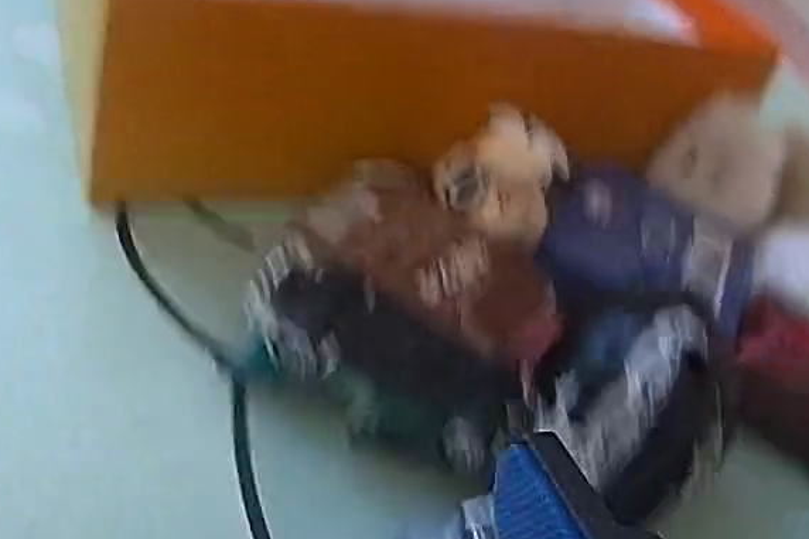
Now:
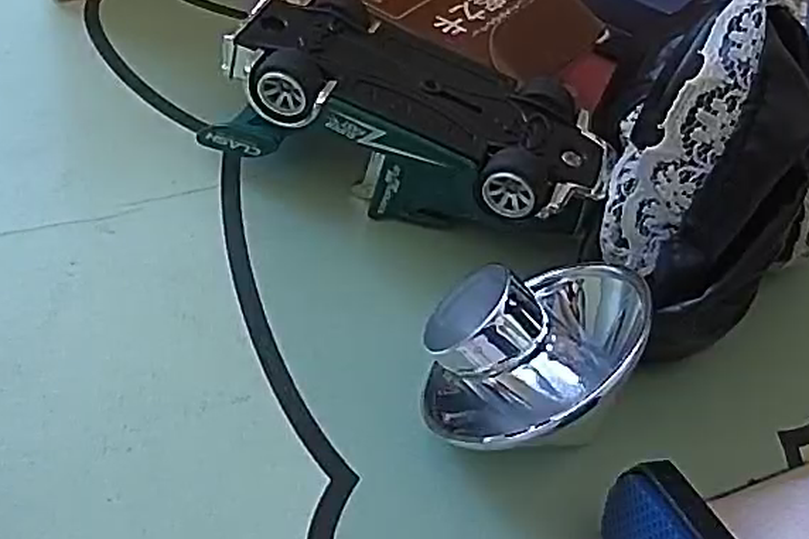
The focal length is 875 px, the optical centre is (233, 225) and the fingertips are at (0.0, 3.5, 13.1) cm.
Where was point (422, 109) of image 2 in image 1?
[403, 369]
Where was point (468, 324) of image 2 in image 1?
out of view
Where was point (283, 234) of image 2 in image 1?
[281, 447]
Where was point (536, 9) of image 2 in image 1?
[500, 278]
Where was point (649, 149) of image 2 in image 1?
[574, 426]
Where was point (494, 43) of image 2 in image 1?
[465, 314]
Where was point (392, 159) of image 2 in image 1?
[374, 401]
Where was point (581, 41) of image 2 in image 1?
[533, 306]
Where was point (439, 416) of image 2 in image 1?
out of view
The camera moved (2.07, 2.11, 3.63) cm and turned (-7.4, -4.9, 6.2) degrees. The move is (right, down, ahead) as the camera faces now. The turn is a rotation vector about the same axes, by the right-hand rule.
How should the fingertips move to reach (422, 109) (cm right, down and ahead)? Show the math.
Same point in image 1: (403, 369)
Lens distortion: small
With the camera's turn undone = (403, 369) rotated by (7.4, 4.9, -6.2) degrees = (488, 233)
Parallax in y = 233 − 109 = 124 px
Pixels from centre = 233 − 225 = 8 px
Depth = (focal length × move down − pixels from centre × move ahead) / parallax = (875 × 2.11 − 8 × 3.63) / 124 = (1846.25 − 29.04) / 124 = 1817.21 / 124 = 14.7 cm
Right of the camera = (x − centre x) × depth / focal length = (422 − 233) × 14.7 / 875 = 3.2 cm
Down from the camera = (y − centre y) × depth / focal length = (109 − 225) × 14.7 / 875 = -1.9 cm
Offset = (right, down, depth) − fingertips = (3.2, -1.9, 14.7) − (0.0, 3.5, 13.1) = (3.2, -5.4, 1.6) cm
Between the fingers? no
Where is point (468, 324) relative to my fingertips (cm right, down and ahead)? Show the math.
Same point in image 1: out of view, so can't triangulate
Depth ≈ 11.4 cm
Right of the camera = (x − centre x) × depth / focal length = (468 − 233) × 11.4 / 875 = 3.1 cm
Down from the camera = (y − centre y) × depth / focal length = (324 − 225) × 11.4 / 875 = 1.3 cm
Offset = (right, down, depth) − fingertips = (3.1, 1.3, 11.4) − (0.0, 3.5, 13.1) = (3.1, -2.2, -1.7) cm
Between the fingers? no
